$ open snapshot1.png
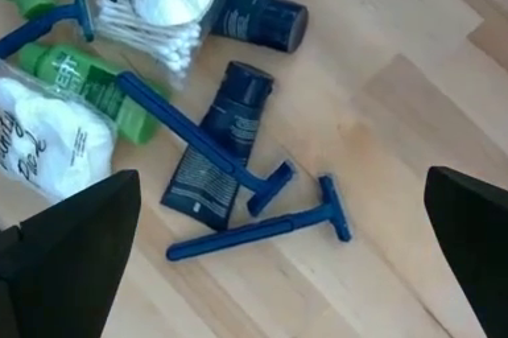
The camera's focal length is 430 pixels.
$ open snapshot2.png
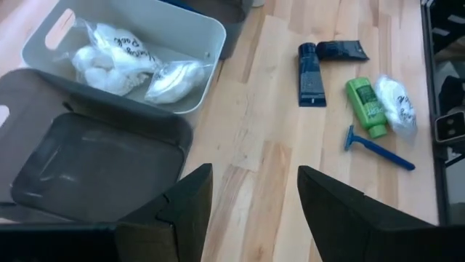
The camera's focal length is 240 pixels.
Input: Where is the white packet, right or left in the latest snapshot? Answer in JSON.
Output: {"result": "right"}
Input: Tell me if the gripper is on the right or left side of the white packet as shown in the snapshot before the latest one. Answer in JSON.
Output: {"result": "right"}
